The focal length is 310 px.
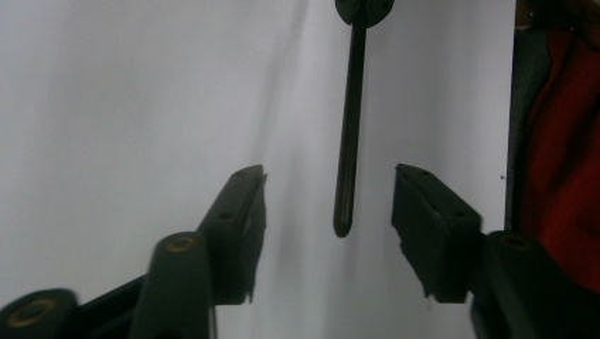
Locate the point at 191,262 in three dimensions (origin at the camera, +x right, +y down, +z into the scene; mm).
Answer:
(-21, 18, 60)

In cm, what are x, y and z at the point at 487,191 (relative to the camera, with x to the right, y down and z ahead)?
(10.0, 1.2, 16.3)

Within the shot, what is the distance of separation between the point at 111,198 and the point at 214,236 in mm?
109

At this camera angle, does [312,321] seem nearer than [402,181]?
No

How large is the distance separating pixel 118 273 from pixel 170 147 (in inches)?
2.54

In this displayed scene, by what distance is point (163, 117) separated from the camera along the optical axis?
159mm

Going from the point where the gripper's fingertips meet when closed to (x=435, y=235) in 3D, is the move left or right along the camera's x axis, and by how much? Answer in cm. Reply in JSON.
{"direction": "right", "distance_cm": 2.3}

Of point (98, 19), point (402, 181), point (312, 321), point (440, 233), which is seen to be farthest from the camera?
point (98, 19)

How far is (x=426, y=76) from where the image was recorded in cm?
17.3

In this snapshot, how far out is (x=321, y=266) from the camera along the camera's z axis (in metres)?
0.15

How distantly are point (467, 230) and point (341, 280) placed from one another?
92 mm

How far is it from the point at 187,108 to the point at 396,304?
146 mm

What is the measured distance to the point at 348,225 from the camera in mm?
90

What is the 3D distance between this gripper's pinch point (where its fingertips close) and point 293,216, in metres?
0.05

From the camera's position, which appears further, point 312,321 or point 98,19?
point 98,19

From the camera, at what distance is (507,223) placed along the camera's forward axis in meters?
0.21

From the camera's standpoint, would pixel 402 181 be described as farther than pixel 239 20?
No

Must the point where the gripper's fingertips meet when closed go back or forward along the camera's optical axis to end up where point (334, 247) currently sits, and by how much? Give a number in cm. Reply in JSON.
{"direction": "forward", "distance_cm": 3.9}

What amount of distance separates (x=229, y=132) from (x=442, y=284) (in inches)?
4.78

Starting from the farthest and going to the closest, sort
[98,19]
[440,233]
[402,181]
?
[98,19] → [402,181] → [440,233]

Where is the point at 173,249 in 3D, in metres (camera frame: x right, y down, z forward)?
(-0.027, 0.017, 0.064)

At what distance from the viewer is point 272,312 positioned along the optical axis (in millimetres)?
145

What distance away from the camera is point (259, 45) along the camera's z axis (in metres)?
0.17

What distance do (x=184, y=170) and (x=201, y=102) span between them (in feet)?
0.12

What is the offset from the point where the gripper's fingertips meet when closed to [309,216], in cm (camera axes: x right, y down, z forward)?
(-0.5, 1.6, 4.1)

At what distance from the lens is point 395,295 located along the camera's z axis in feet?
0.49

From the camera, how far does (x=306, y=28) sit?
0.17m
